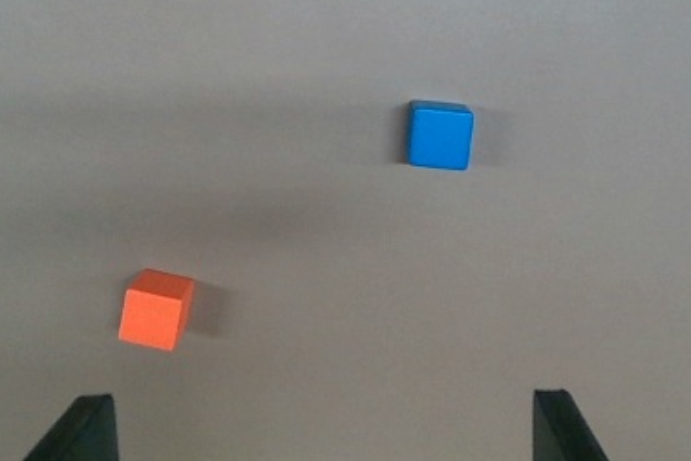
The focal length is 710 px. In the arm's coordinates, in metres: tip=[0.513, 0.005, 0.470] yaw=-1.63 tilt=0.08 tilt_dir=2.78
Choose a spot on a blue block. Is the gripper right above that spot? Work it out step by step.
Blue block: at (437, 128)
Where the gripper would land: (367, 110)
Error right in the picture ≈ 0.060 m
Error up in the picture ≈ -0.008 m
Picture right, in the arm's axes = (cos(yaw), sin(yaw)) = (cos(-1.63), sin(-1.63)) = (-0.059, -0.998)
Picture up, in the arm's axes = (-sin(yaw), cos(yaw)) = (0.998, -0.059)
Move = error right × picture right + error up × picture up = 0.060 × (-0.059, -0.998) + (-0.008) × (0.998, -0.059) = (-0.012, -0.059) m
Target = tip + move = (0.513, 0.005) + (-0.012, -0.059) = (0.501, -0.054) m
Distance to move = √((-0.012)² + (-0.059)²) = 0.060 m
Lined up (within 0.02 m)? 0.060 ≥ 0.02, so no
